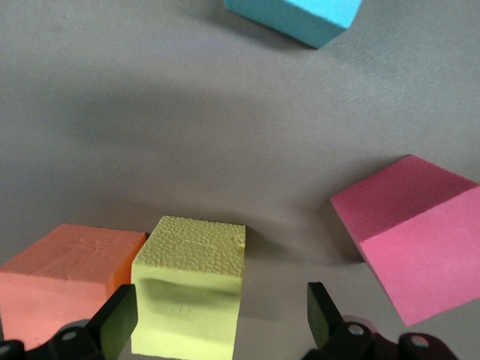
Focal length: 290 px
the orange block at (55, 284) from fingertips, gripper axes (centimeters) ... 9.1 to the left, then 0.4 up, then 0.5 back
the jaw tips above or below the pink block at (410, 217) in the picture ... below
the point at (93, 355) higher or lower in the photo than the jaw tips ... lower
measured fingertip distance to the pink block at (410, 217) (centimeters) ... 10.3
